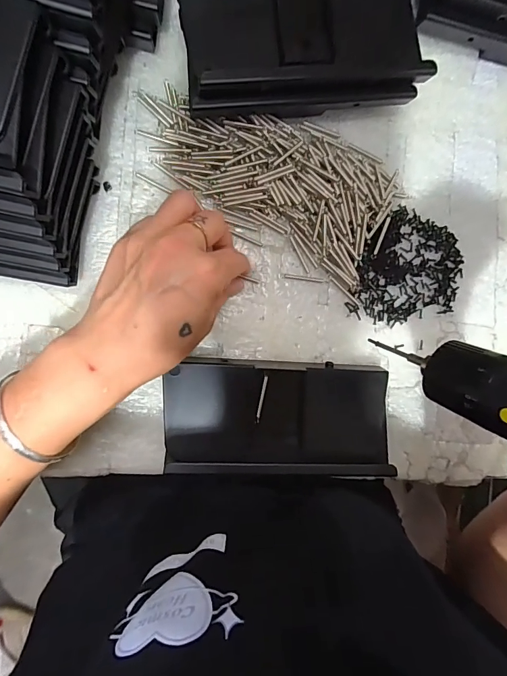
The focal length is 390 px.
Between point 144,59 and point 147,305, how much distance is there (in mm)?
206

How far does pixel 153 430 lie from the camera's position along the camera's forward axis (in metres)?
0.288

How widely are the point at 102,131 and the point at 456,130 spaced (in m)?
0.281

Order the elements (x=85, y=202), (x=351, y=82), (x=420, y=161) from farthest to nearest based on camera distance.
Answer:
(x=420, y=161) > (x=351, y=82) > (x=85, y=202)

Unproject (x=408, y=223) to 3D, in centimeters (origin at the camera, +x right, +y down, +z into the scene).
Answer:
(12.5, -9.3, 31.3)

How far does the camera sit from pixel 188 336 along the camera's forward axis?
0.222 meters

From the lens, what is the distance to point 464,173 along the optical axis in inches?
12.57

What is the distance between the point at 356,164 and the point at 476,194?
0.106 m

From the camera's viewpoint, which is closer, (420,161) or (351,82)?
(351,82)

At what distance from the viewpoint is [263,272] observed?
0.982 ft

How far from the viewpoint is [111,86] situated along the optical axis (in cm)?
28.4

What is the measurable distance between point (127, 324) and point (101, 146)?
16.0 centimetres

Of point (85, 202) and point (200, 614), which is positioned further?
point (85, 202)

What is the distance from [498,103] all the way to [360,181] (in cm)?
14.7

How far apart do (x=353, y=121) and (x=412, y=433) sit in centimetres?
25.5

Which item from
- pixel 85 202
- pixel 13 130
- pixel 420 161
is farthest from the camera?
pixel 420 161

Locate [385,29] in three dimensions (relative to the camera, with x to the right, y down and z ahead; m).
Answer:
(0.096, -0.225, 0.281)

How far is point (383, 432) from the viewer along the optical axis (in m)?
0.297

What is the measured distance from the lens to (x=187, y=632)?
0.552ft

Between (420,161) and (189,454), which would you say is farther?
(420,161)

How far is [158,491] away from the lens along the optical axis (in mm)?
355

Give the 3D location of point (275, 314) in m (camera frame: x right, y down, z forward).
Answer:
(0.017, -0.019, 0.302)

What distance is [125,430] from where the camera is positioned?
0.284 metres
